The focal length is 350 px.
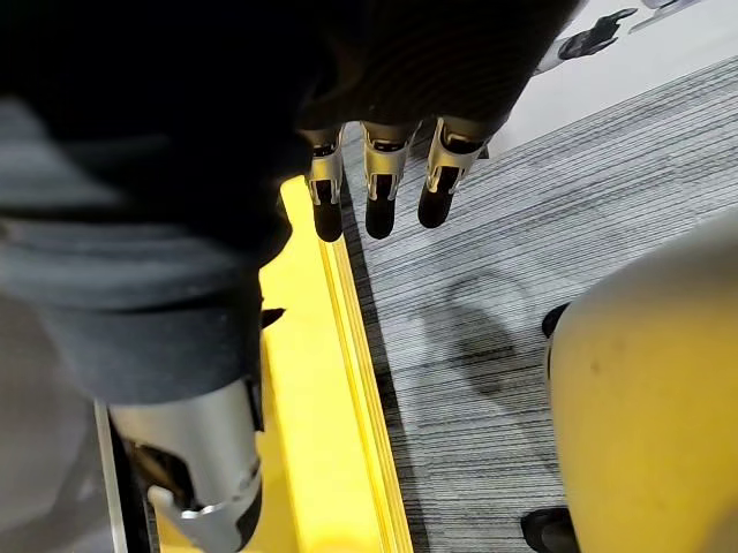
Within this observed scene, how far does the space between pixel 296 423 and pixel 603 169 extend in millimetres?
564

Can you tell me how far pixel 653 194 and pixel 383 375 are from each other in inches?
19.40

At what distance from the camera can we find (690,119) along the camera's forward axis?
0.442 m

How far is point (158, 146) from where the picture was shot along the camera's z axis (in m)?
0.044

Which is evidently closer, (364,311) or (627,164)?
(627,164)

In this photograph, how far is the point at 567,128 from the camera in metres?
0.510

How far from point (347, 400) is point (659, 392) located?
37.8 cm

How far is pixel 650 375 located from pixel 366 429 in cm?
37.3

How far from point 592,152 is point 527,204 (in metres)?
0.106

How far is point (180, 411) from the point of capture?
0.064m

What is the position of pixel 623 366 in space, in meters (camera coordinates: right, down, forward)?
(0.120, 0.035, 0.156)

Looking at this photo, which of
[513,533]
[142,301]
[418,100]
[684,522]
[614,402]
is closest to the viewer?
[142,301]

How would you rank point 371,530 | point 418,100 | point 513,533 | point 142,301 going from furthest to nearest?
1. point 513,533
2. point 371,530
3. point 418,100
4. point 142,301

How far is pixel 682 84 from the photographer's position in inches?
17.59

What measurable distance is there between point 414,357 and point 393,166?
20.56 inches

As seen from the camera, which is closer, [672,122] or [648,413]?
[648,413]

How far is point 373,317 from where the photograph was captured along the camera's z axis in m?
0.672

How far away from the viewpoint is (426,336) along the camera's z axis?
624 millimetres

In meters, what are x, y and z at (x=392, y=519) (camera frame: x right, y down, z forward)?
(0.045, 0.300, 0.453)

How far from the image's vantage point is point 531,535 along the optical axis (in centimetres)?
53.0

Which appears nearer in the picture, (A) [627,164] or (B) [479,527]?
(A) [627,164]

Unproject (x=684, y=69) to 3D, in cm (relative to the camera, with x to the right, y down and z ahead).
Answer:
(43.0, -29.0, 44.3)

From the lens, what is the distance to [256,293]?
67 mm
